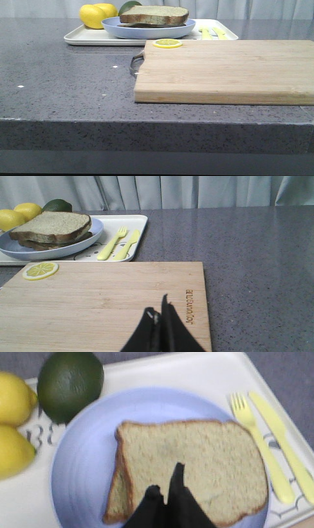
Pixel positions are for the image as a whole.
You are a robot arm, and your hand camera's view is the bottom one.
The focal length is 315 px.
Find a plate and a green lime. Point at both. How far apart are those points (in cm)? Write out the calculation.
Plate: pixel (84, 471), depth ≈ 33.4 cm
Green lime: pixel (69, 384), depth ≈ 31.3 cm
Difference across the image ≈ 8.9 cm
Depth difference = 33.4 − 31.3 = 2.1 cm
Total distance = √(difference across the image² + depth difference²) = √(8.9² + 2.1²) = 9.1 cm
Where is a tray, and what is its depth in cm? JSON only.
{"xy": [4, 522], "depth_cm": 29.5}
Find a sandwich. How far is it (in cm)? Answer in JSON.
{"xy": [191, 469], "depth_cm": 29.2}
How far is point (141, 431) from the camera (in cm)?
29.8
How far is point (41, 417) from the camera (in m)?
0.352
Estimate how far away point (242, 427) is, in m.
0.330
